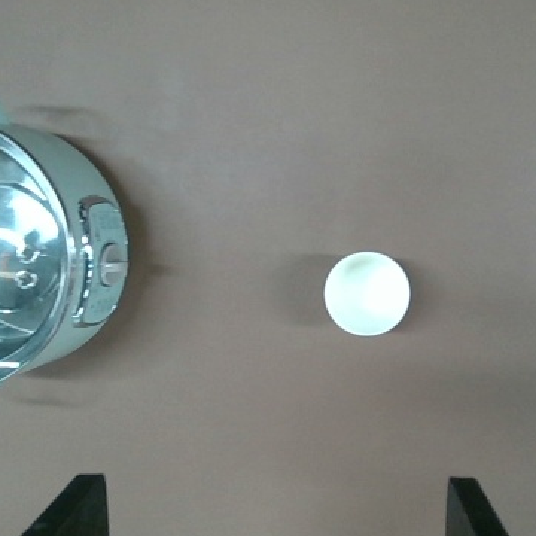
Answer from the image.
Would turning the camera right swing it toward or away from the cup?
Toward
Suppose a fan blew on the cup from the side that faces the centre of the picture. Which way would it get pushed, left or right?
Right
